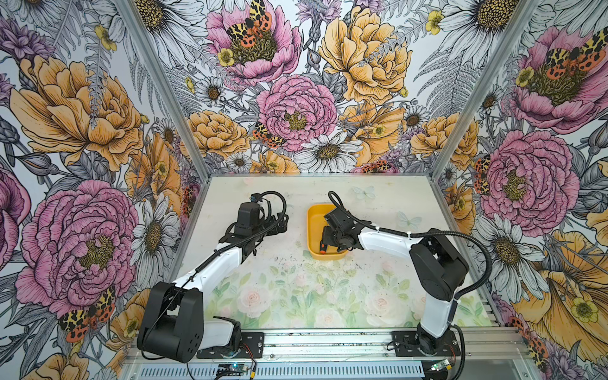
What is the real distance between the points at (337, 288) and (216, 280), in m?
0.48
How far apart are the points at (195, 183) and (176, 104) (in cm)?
37.5
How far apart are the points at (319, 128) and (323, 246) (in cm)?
51.4
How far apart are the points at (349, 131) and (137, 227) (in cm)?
89.0
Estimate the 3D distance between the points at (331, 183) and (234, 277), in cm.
62.5
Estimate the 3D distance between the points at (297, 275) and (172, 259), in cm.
52.3
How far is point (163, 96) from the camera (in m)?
0.92
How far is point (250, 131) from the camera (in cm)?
108.2
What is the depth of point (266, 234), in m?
0.78
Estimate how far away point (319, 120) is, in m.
1.04
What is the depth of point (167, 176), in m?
0.95
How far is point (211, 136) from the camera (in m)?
1.10
